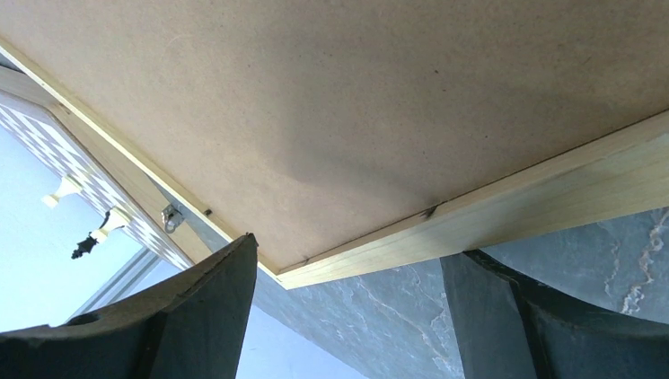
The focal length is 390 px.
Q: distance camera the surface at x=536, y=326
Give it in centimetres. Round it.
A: about 7cm
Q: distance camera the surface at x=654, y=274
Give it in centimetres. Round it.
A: about 10cm
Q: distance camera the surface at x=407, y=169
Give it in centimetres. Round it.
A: about 12cm
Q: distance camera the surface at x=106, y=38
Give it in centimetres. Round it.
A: about 18cm
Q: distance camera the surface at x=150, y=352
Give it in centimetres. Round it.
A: about 7cm
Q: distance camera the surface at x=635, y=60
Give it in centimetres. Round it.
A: about 6cm
